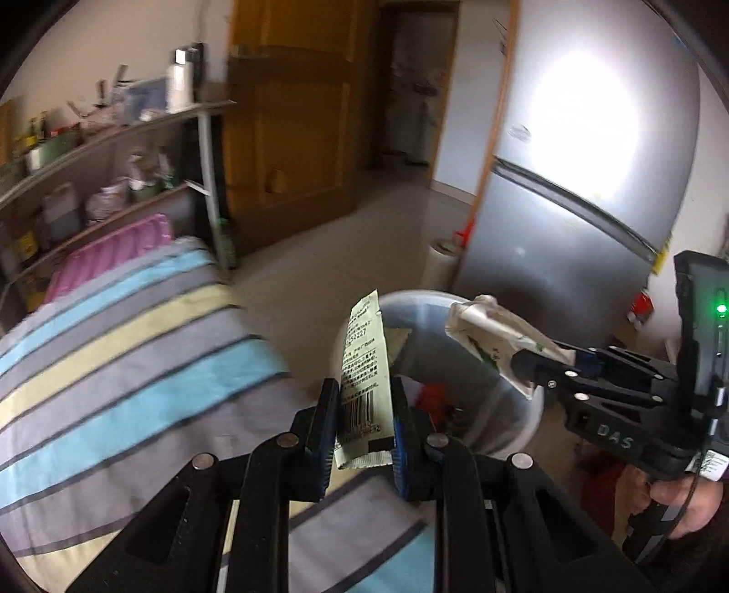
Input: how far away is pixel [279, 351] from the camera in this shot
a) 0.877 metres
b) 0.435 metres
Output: a)
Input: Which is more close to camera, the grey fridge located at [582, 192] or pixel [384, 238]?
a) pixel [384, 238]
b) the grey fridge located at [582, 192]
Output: b)
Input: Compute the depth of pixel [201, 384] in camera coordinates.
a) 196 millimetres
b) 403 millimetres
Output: a)
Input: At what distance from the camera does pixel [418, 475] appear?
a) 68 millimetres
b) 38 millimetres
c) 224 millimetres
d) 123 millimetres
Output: a)
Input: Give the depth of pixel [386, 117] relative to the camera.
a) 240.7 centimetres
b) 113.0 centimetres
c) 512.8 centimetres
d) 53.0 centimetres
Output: a)
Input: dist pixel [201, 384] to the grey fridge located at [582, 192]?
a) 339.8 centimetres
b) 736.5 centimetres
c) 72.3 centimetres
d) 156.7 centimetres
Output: c)
